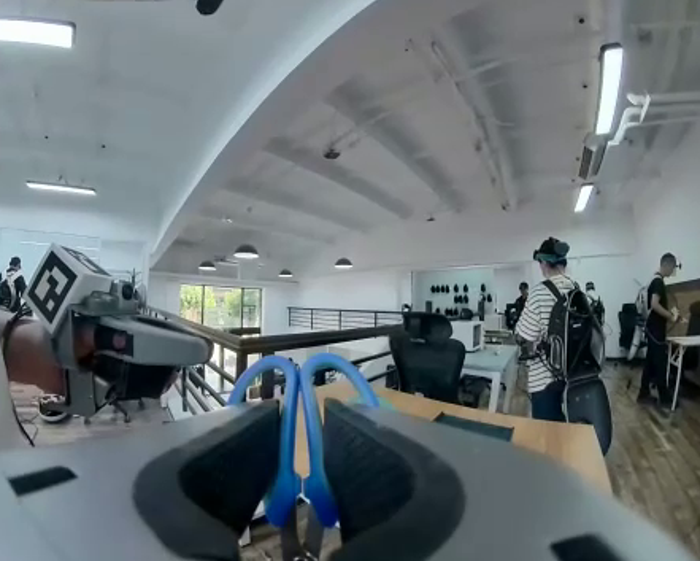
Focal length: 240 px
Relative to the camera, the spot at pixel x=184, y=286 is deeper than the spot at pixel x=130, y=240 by 2.29 m.
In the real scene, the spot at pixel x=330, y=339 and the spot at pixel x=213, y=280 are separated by 6.21 m, point to point.
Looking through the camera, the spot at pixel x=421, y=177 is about 4.24 m away.
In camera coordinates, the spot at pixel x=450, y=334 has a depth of 1.37 m.
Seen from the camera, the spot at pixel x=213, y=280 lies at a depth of 6.32 m.
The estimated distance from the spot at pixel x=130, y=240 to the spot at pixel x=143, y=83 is 3.25 m.
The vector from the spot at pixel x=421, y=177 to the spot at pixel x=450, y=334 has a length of 3.67 m.
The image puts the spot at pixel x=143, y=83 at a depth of 1.61 m.
